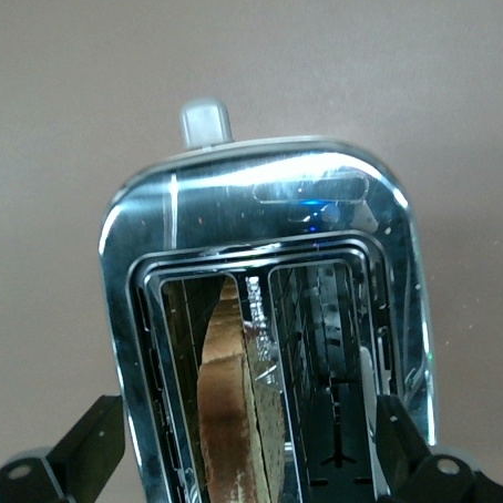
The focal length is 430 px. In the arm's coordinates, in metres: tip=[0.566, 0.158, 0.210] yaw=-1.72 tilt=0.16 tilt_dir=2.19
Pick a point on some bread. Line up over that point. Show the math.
Bread: at (242, 474)
Spot straight below the gripper: (256, 388)
Gap right in the picture ≈ -0.003 m
Gap up in the picture ≈ -0.026 m
Picture right, in the arm's axes = (cos(yaw), sin(yaw)) = (cos(-1.72), sin(-1.72)) = (-0.149, -0.989)
Picture up, in the arm's axes = (-sin(yaw), cos(yaw)) = (0.989, -0.149)
Move = gap right × picture right + gap up × picture up = -0.003 × (-0.149, -0.989) + (-0.026) × (0.989, -0.149) = (-0.025, 0.007) m
Goal = tip + move = (0.566, 0.158) + (-0.025, 0.007) = (0.541, 0.165) m
Length of the move = √((-0.025)² + 0.007²) = 0.026 m
Lined up before moving (within 0.02 m)? 0.026 ≥ 0.02, so no
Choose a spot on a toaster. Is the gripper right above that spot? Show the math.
Toaster: at (303, 221)
Spot straight below the gripper: (256, 388)
Gap right in the picture ≈ 0.017 m
Gap up in the picture ≈ 0.065 m
Picture right, in the arm's axes = (cos(yaw), sin(yaw)) = (cos(-1.72), sin(-1.72)) = (-0.149, -0.989)
Picture up, in the arm's axes = (-sin(yaw), cos(yaw)) = (0.989, -0.149)
Move = gap right × picture right + gap up × picture up = 0.017 × (-0.149, -0.989) + 0.065 × (0.989, -0.149) = (0.062, -0.026) m
Goal = tip + move = (0.566, 0.158) + (0.062, -0.026) = (0.628, 0.132) m
Length of the move = √(0.062² + (-0.026)²) = 0.067 m
Lined up (within 0.02 m)? 0.067 ≥ 0.02, so no
